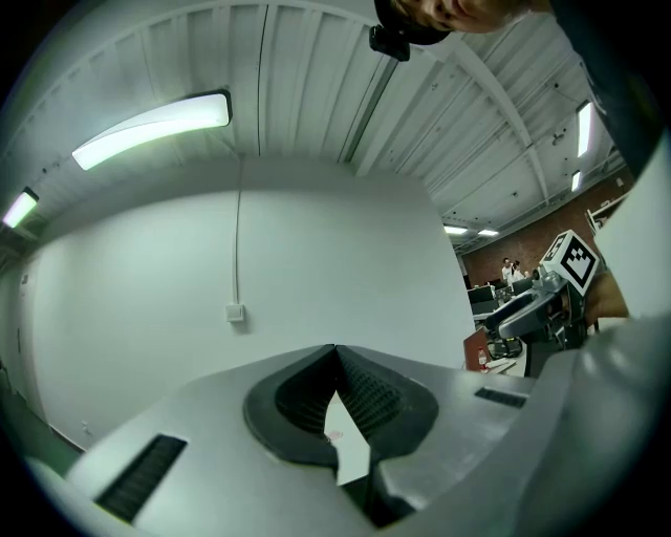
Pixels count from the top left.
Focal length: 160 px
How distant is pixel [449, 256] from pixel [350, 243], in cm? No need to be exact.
117
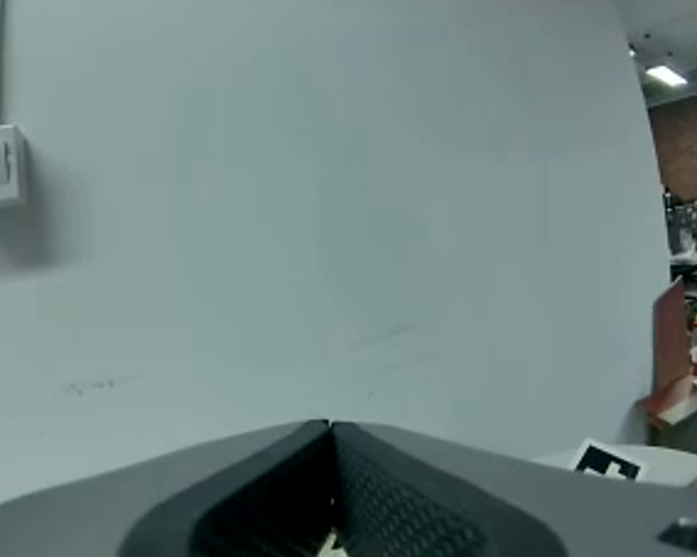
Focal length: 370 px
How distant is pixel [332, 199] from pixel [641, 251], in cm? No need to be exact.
127
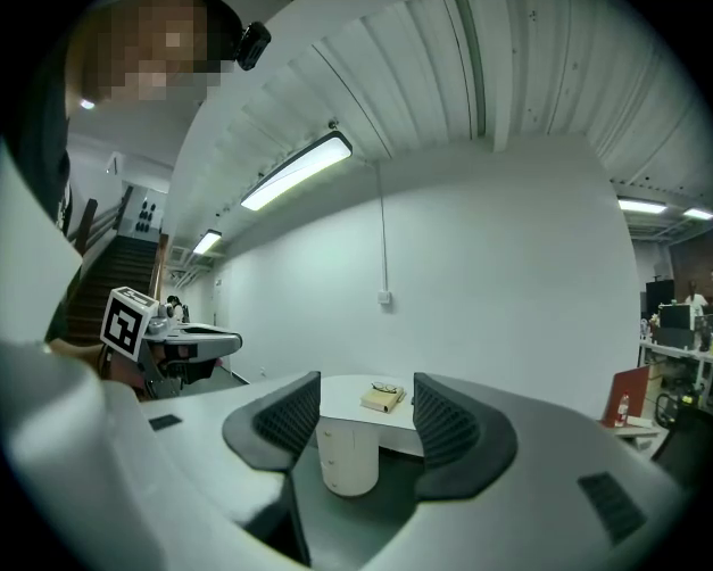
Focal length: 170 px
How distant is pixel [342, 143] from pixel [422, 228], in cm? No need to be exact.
80
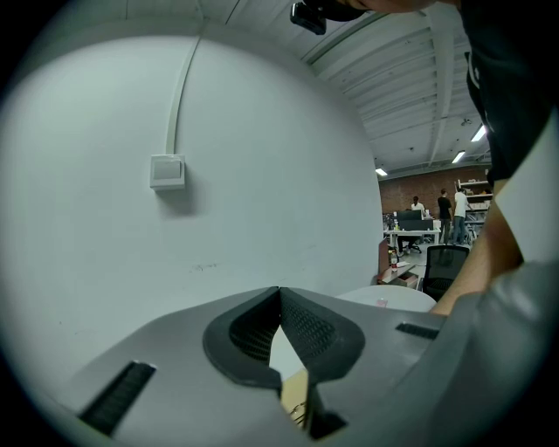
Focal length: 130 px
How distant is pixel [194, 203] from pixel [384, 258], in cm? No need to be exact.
209
